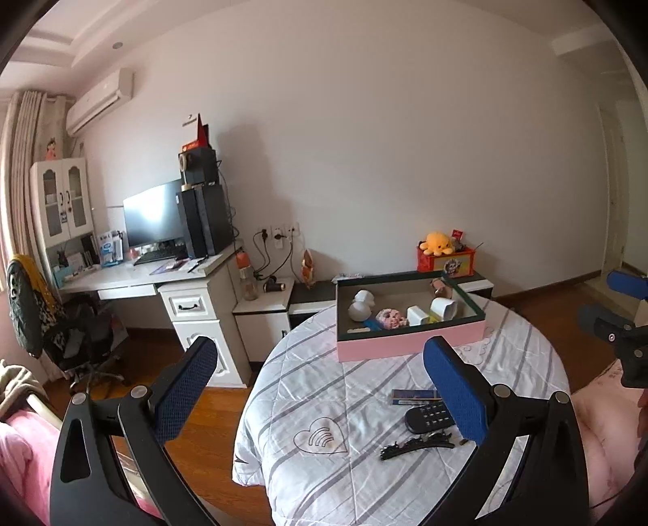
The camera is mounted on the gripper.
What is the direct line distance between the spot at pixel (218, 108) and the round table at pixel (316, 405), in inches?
The distance is about 64.9 in.

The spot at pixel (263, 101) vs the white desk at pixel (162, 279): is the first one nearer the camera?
No.

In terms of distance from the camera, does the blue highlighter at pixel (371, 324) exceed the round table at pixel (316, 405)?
Yes.

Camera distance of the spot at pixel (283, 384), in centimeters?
That's 36.8 cm.

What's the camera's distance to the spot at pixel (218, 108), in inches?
About 49.6 in from the camera.

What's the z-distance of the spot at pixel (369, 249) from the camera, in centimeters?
About 150.7 cm from the camera.

